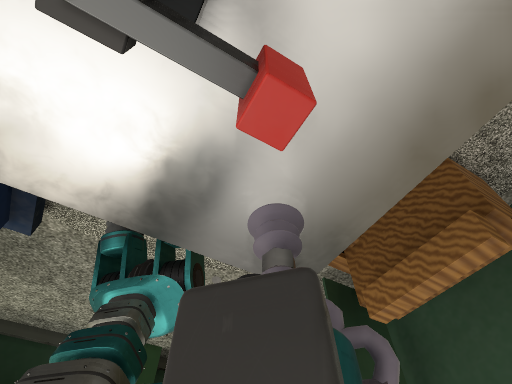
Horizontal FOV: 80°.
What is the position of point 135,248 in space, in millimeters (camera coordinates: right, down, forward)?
(-332, 156, 841)

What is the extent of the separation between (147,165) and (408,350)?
6.473 ft

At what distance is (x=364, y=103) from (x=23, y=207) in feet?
5.213

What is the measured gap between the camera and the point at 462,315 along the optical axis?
162.1 cm

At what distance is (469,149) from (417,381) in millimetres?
1280

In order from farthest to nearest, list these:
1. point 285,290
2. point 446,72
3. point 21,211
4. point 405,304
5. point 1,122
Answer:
point 21,211 → point 405,304 → point 1,122 → point 446,72 → point 285,290

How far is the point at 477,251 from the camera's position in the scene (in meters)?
1.083

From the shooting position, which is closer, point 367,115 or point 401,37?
point 401,37

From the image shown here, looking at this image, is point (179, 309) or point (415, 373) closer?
point (179, 309)

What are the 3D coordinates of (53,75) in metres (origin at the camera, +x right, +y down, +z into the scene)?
(-0.257, -0.148, 0.387)

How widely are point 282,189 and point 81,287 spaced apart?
2125 millimetres

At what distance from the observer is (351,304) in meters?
1.884

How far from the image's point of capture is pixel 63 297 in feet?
7.109

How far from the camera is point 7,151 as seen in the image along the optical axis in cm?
45.6

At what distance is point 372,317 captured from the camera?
1.353 metres

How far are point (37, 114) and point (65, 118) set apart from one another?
0.037m

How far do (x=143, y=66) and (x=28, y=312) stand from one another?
2686mm

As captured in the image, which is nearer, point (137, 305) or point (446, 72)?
point (446, 72)

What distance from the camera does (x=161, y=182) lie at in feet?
1.609

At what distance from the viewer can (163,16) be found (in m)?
0.199

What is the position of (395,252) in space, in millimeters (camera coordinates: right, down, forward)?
(676, 293, 1480)

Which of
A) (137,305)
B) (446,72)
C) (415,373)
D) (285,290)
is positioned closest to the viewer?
(285,290)

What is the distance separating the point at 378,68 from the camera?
15.02 inches
